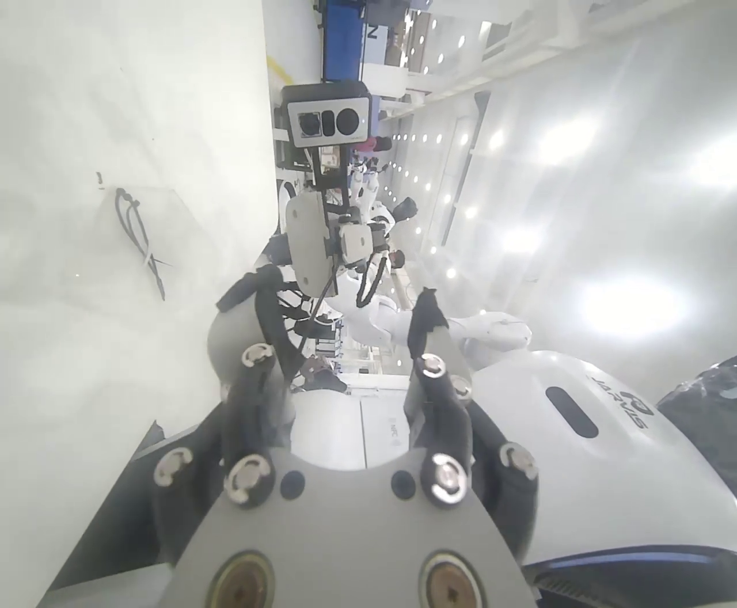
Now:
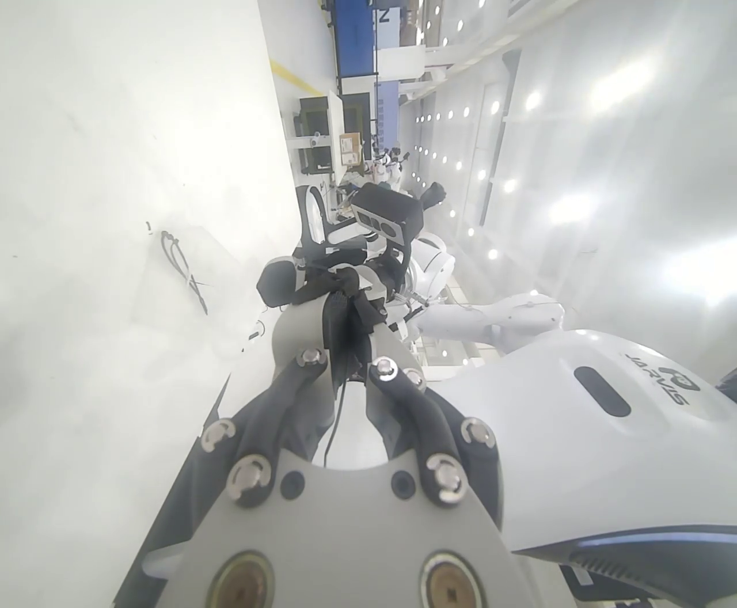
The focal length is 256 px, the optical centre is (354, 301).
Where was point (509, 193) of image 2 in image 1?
[470, 219]
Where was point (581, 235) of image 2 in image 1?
[526, 265]
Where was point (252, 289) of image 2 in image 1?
[222, 278]
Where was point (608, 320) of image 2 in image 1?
[542, 343]
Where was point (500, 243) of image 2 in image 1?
[458, 263]
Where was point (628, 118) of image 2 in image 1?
[570, 170]
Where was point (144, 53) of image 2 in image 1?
out of view
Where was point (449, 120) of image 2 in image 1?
[423, 143]
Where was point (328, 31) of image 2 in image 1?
[317, 33]
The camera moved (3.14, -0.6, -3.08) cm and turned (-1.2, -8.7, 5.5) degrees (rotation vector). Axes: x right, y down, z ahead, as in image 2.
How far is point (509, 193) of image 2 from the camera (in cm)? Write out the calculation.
Same point in image 1: (470, 219)
Lens distortion: small
With the camera's turn undone = (470, 219) rotated by (1.2, 8.7, -5.5) degrees = (512, 192)
Disparity in x = 512 - 509 = 3 px, too small to triangulate
Depth ~ 475.5 cm
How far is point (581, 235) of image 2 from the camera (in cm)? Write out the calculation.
Same point in image 1: (526, 265)
Lens distortion: small
With the camera's turn undone = (526, 265) rotated by (1.2, 8.7, -5.5) degrees = (585, 234)
Disparity in x = 585 - 581 = 4 px, too small to triangulate
Depth ~ 382.5 cm
